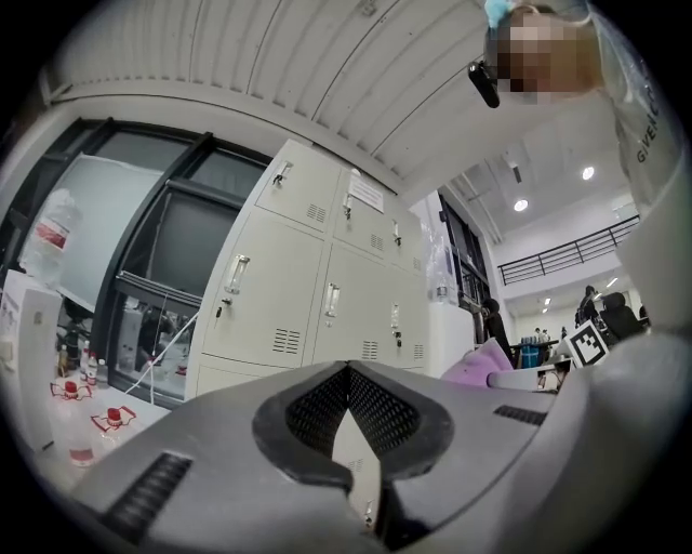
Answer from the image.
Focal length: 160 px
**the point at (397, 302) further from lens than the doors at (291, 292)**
Yes

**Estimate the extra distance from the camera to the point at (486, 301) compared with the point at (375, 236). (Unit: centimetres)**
51.0

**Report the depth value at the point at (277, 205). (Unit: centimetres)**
51.2

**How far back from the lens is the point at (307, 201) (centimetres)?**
58.0

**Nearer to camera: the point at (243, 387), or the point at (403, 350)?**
point at (243, 387)

